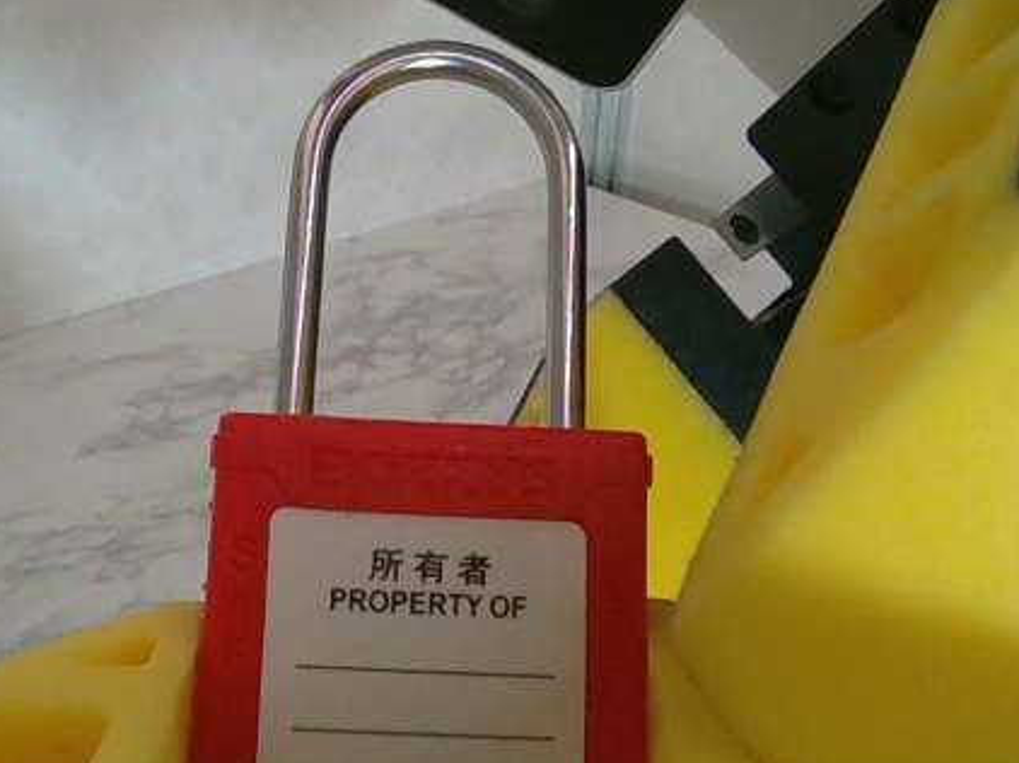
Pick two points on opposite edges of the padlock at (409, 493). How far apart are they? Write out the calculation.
True size ≈ 3.7 cm
Endpoints: (215, 493), (645, 495)
Size in the image = sqrt((645 - 215)^2 + (495 - 493)^2) = 430 px
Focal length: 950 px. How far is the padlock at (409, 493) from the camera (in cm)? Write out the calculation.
Distance from the camera = focal length * true size / size in the image = 950 * 3.7 / 430 = 8.2 cm
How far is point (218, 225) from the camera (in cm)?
71.9
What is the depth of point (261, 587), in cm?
7.8
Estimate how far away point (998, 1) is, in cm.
7.4
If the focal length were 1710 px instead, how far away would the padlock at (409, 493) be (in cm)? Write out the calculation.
Distance from the camera = focal length * true size / size in the image = 1710 * 3.7 / 430 = 14.7 cm
